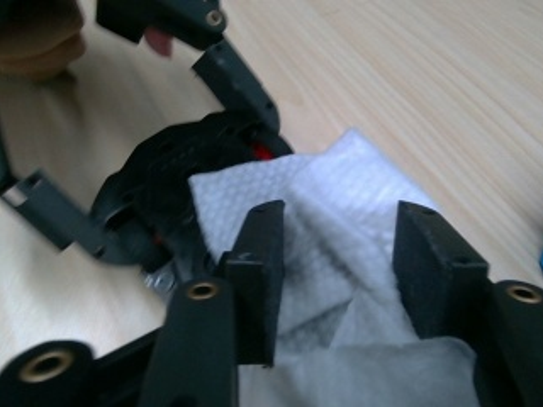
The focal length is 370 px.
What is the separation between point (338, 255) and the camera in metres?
0.09

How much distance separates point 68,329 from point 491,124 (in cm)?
23.0

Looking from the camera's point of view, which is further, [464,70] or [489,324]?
[464,70]

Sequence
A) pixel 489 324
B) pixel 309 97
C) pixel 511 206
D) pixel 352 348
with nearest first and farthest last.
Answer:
pixel 489 324, pixel 352 348, pixel 511 206, pixel 309 97

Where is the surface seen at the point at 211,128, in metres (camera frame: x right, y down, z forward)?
(-0.022, -0.028, 0.141)

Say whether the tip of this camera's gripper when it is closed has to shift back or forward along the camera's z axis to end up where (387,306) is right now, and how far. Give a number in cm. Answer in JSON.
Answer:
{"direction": "back", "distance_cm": 2.6}

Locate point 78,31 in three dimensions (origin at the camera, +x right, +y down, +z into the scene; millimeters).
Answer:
(-80, -72, 161)

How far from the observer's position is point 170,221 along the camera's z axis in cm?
12.1

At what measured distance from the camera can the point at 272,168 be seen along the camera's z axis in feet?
0.37

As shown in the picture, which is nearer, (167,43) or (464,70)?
(167,43)

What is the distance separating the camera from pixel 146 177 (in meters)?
0.13

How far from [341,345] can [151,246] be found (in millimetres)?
69

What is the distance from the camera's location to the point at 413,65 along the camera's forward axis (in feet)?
0.76

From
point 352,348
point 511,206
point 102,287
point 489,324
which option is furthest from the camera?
point 511,206

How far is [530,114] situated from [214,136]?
0.20m

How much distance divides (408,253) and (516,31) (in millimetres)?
278

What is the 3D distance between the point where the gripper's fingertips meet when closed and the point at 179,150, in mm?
64

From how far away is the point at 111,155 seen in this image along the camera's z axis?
17.5 centimetres

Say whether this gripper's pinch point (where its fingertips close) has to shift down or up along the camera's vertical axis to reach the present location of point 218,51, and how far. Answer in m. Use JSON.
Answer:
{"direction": "up", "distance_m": 0.065}

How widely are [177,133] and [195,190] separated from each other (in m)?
0.04

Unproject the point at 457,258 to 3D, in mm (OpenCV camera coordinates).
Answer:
(36, 11, 68)

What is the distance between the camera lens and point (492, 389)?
5.9 centimetres

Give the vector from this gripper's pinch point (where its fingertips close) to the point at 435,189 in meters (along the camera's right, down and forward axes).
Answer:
(0.063, -0.016, 0.065)

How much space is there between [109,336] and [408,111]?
0.600 feet

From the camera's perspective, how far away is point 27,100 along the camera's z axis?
0.19 meters

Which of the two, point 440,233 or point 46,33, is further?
point 46,33

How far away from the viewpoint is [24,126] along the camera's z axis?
0.18 metres
